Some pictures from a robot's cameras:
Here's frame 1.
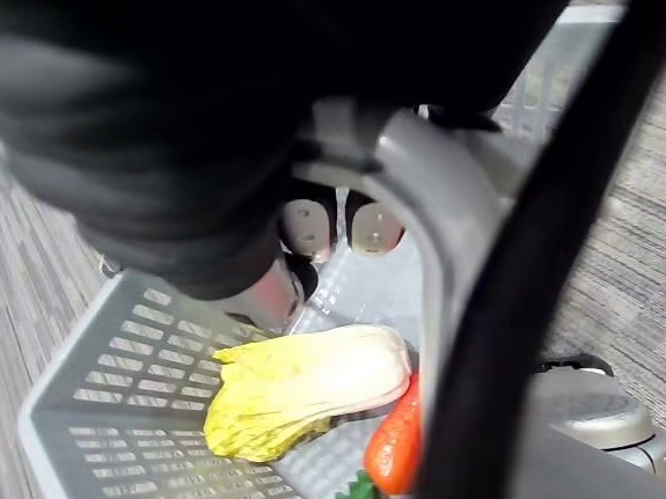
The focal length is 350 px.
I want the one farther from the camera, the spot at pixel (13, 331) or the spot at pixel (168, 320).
spot at pixel (13, 331)
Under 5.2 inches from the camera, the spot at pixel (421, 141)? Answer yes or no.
Yes.
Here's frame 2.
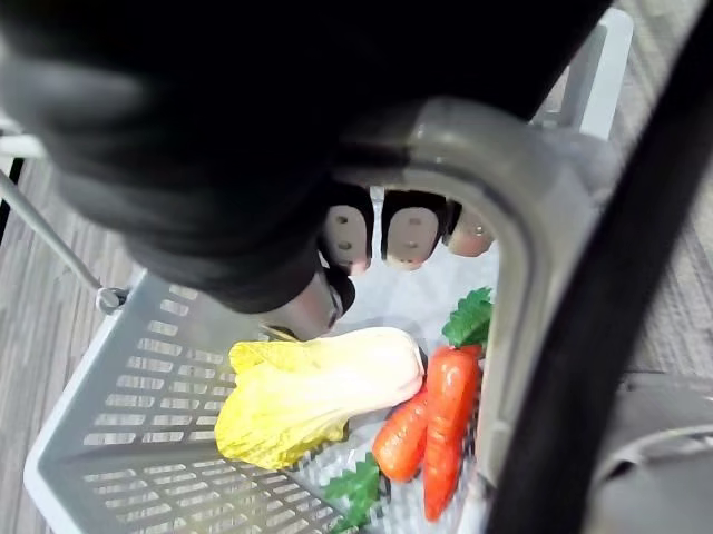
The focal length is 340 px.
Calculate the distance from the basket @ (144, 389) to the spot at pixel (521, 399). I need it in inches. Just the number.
12.3
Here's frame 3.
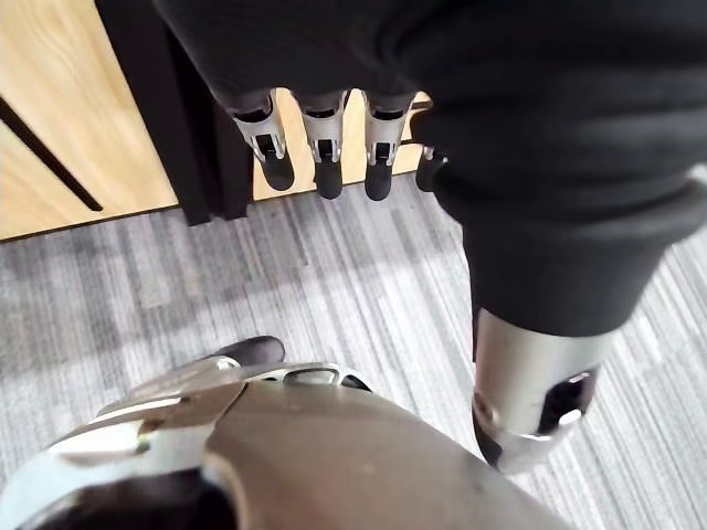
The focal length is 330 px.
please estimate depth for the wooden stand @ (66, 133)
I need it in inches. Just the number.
13.2
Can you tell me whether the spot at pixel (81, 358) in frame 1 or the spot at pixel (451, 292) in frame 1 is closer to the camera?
spot at pixel (451, 292) in frame 1
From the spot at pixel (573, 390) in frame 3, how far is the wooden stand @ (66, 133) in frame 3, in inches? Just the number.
18.3
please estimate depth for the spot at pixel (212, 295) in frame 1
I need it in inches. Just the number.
3.3
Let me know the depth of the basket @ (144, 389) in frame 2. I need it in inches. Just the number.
11.4
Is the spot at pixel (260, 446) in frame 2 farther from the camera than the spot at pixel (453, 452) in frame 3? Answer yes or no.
Yes.
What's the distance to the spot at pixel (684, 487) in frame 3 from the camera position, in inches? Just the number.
28.9
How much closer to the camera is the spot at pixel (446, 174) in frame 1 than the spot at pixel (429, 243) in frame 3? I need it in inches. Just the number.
26.5
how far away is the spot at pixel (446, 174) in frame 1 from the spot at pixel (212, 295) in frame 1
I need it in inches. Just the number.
2.3
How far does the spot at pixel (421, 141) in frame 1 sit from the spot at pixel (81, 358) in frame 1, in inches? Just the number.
12.2
